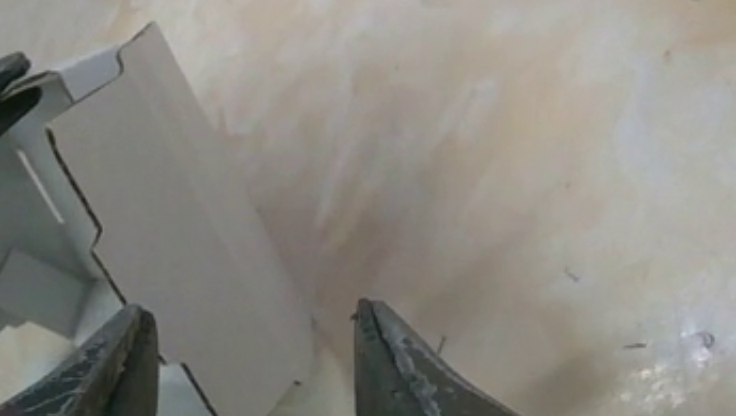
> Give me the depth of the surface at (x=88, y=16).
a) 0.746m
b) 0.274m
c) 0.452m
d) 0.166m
c) 0.452m
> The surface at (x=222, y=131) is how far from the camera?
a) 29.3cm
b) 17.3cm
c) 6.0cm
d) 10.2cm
a) 29.3cm
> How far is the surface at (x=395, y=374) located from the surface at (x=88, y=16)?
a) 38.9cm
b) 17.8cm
a) 38.9cm
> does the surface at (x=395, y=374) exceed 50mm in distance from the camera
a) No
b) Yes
b) Yes
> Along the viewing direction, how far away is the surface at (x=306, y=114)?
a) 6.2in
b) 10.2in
b) 10.2in
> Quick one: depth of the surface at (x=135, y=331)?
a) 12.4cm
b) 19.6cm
a) 12.4cm
